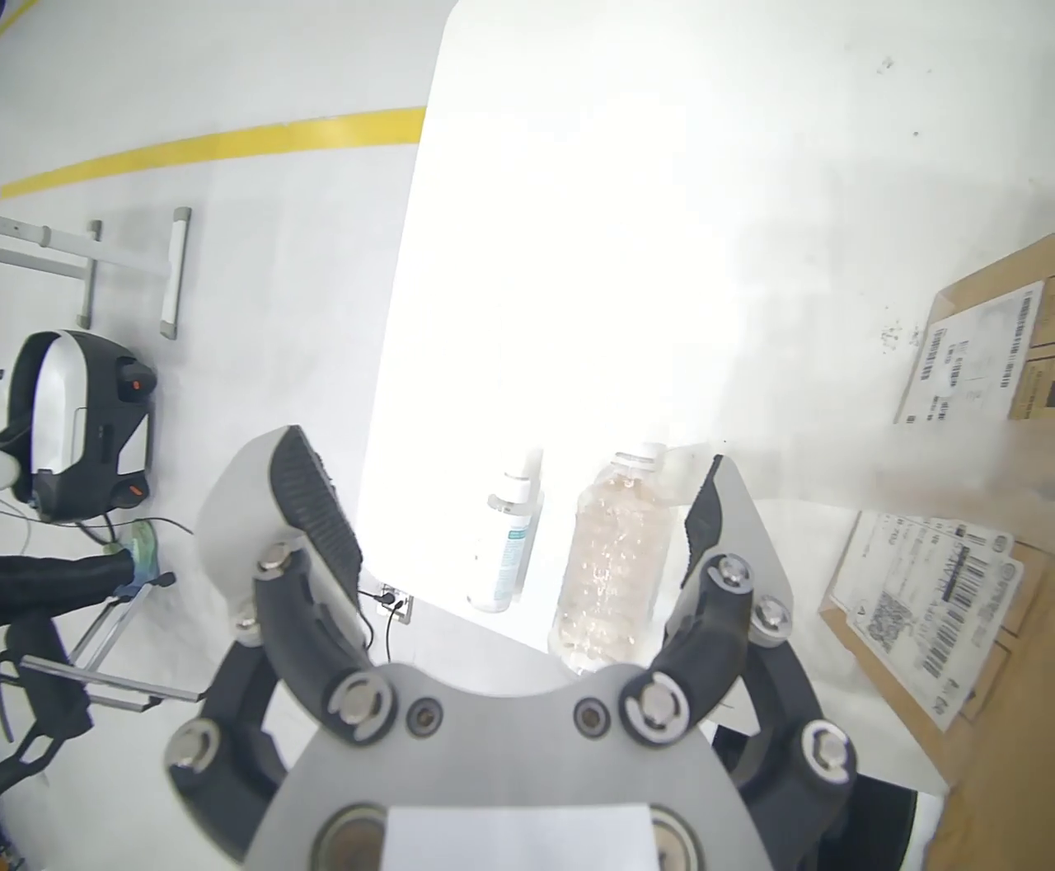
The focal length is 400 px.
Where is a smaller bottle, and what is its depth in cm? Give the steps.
Location: (507, 518)
Edges: (487, 612), (514, 475)
Apparent size = √((514 - 487)² + (612 - 475)²) = 140 px
Physical size ≈ 11.6 cm
Depth = focal length · physical size / apparent size = 400 · 11.6 / 140 = 33.1 cm
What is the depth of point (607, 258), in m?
0.316
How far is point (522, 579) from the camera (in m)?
0.351
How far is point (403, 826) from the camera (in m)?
0.046
